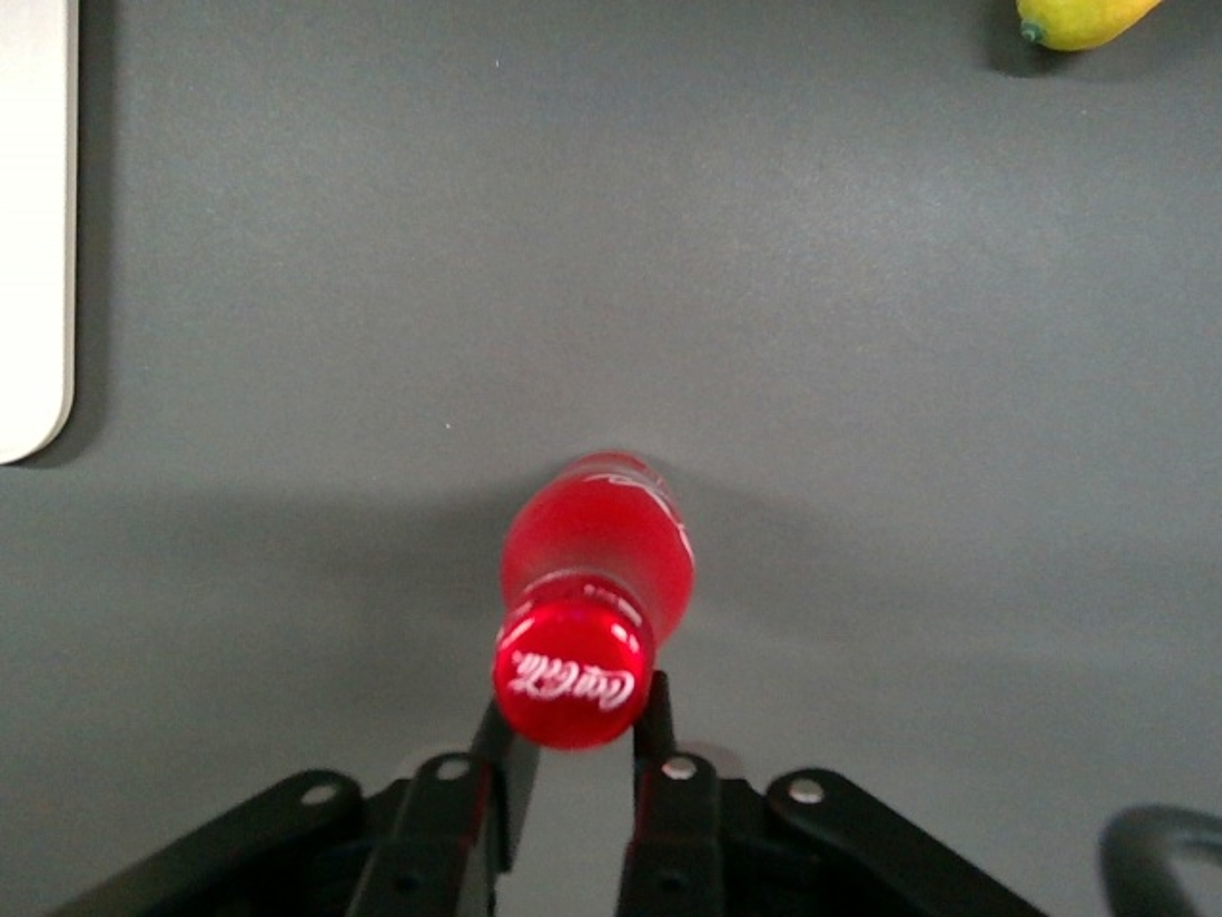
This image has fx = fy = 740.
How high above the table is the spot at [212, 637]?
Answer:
0.0 inches
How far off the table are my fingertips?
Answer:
6.1 inches
